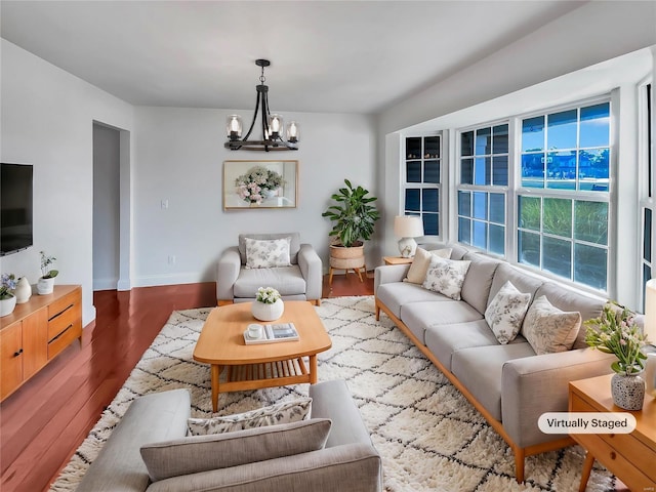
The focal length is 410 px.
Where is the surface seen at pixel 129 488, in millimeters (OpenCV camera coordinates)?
(-565, 690, 1157)

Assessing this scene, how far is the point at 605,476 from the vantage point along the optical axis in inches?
76.4

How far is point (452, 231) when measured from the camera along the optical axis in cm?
527

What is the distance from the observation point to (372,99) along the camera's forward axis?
5020 millimetres

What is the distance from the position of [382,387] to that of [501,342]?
2.78 feet

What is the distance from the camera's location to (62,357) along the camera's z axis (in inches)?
131

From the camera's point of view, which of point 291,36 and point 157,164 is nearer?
point 291,36

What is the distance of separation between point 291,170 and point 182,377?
11.8 ft

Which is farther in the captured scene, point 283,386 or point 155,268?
point 155,268

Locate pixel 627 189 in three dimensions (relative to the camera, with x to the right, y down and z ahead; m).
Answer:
(1.97, -0.37, 2.67)

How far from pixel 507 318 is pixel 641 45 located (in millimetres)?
1629

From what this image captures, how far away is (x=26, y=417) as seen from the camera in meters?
2.47

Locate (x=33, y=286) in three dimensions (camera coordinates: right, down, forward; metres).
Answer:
(-2.39, 0.33, 3.30)

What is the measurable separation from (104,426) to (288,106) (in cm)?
427

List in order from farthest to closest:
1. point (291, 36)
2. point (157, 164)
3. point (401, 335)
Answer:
point (157, 164), point (401, 335), point (291, 36)

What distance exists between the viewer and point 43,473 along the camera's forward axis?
2.01 m

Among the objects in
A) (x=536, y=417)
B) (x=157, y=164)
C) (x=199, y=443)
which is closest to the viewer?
(x=199, y=443)

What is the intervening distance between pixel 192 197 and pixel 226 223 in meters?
0.58

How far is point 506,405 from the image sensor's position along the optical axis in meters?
1.98

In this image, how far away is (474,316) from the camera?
3174 mm

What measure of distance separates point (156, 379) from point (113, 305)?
2.20 m

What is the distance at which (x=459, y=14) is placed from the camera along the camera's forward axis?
96.7 inches
